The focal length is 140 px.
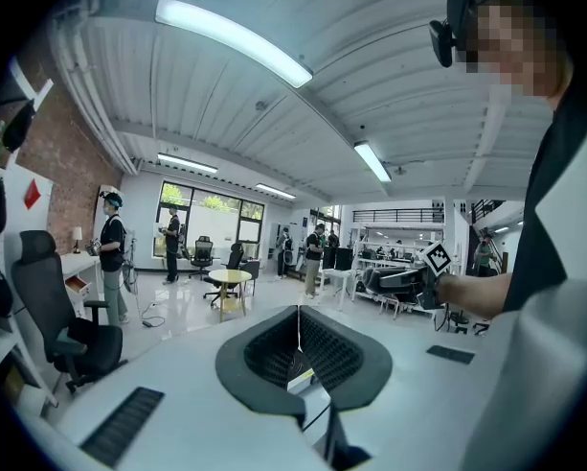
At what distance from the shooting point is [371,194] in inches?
158.90

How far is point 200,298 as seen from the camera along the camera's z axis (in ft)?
8.002

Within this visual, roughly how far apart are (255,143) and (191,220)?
3.247m

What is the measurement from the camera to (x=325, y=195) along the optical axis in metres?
4.789

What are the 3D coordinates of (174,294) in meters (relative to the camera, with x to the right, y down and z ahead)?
(-2.389, 1.174, 2.327)

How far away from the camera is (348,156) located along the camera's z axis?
2.477 m

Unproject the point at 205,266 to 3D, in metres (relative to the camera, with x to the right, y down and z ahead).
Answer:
(-2.387, 0.831, 3.543)

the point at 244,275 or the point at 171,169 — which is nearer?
the point at 244,275

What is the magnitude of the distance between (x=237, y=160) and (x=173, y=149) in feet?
4.942

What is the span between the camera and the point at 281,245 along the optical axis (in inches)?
206.06

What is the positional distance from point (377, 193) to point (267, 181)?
3369mm

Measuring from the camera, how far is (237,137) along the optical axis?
7.152ft

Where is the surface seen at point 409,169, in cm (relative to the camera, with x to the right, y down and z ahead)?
(243.7, -140.1, 239.0)

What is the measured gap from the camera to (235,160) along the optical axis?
2711 millimetres

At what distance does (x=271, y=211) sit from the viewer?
569.3 centimetres

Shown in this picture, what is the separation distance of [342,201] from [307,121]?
336.1 cm

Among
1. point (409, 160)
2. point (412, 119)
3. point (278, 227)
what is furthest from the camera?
point (278, 227)

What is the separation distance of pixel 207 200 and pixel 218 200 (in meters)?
0.393

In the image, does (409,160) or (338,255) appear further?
(338,255)

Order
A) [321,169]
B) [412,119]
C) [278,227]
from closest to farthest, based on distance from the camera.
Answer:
1. [412,119]
2. [321,169]
3. [278,227]

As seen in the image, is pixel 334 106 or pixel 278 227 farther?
pixel 278 227

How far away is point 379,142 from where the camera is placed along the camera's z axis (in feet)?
6.203

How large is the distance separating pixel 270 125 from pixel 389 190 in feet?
11.765
